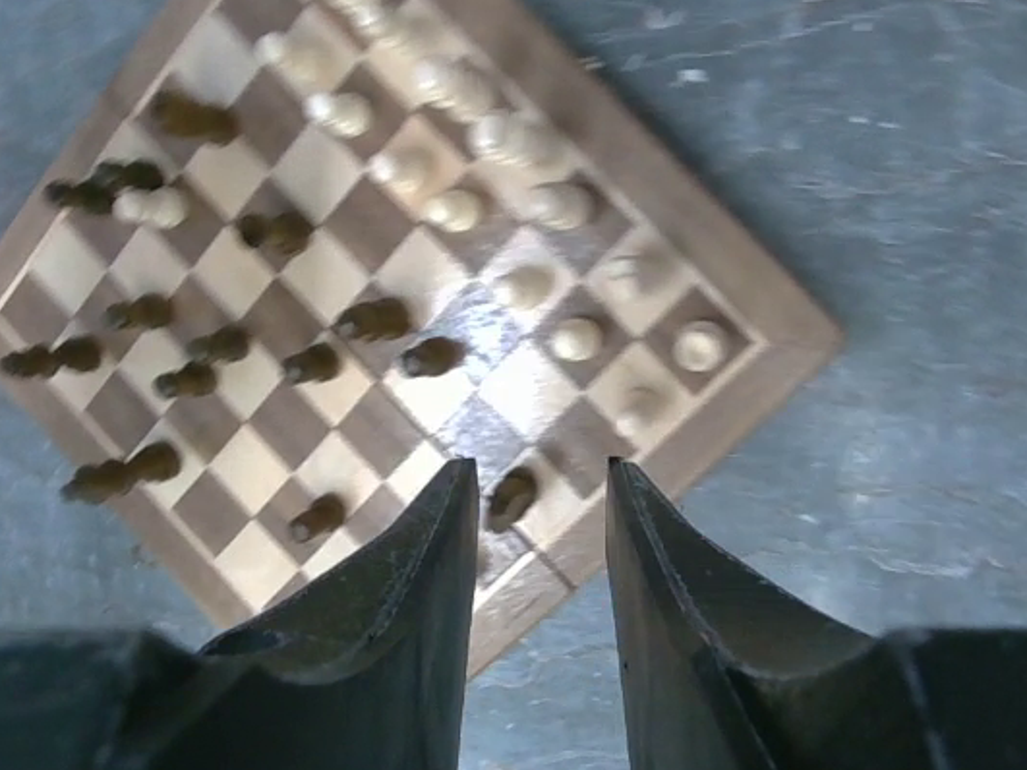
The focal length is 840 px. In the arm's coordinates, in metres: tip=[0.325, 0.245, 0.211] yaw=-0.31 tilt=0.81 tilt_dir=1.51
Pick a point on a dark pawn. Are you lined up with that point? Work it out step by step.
Dark pawn: at (511, 498)
Where the gripper would land, going straight down: (658, 384)
Gap right in the picture ≈ -0.055 m
Gap up in the picture ≈ -0.044 m
Picture right, in the arm's axes = (cos(yaw), sin(yaw)) = (cos(-0.31), sin(-0.31)) = (0.952, -0.305)
Picture up, in the arm's axes = (-sin(yaw), cos(yaw)) = (0.305, 0.952)
Move = gap right · picture right + gap up · picture up = -0.055 · (0.952, -0.305) + (-0.044) · (0.305, 0.952) = (-0.066, -0.025) m
New position = tip + move = (0.325, 0.245) + (-0.066, -0.025) = (0.259, 0.220) m
Distance to move = √((-0.066)² + (-0.025)²) = 0.071 m
Lined up (within 0.02 m)? 0.071 ≥ 0.02, so no
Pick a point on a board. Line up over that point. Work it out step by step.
Board: at (352, 438)
Where the gripper would land, going straight down: (658, 384)
Gap right in the picture ≈ -0.126 m
Gap up in the picture ≈ -0.025 m
Picture right, in the arm's axes = (cos(yaw), sin(yaw)) = (cos(-0.31), sin(-0.31)) = (0.952, -0.305)
Picture up, in the arm's axes = (-sin(yaw), cos(yaw)) = (0.305, 0.952)
Move = gap right · picture right + gap up · picture up = -0.126 · (0.952, -0.305) + (-0.025) · (0.305, 0.952) = (-0.128, 0.015) m
New position = tip + move = (0.325, 0.245) + (-0.128, 0.015) = (0.197, 0.260) m
Distance to move = √((-0.128)² + 0.015²) = 0.129 m
Lined up before moving (within 0.02 m)? 0.129 ≥ 0.02, so no
